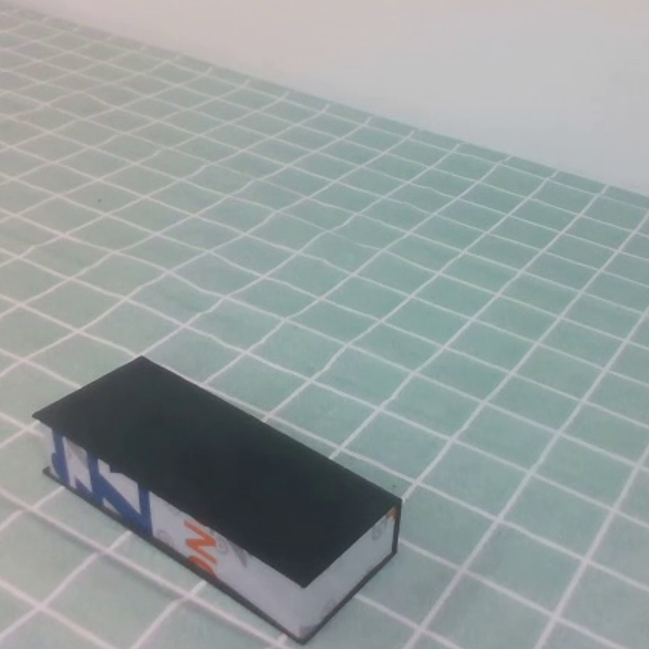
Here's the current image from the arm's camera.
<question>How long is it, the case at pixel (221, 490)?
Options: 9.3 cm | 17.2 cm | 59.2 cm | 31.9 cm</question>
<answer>17.2 cm</answer>
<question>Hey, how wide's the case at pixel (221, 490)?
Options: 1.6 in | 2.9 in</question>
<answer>2.9 in</answer>
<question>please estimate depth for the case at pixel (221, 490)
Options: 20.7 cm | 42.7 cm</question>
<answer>42.7 cm</answer>
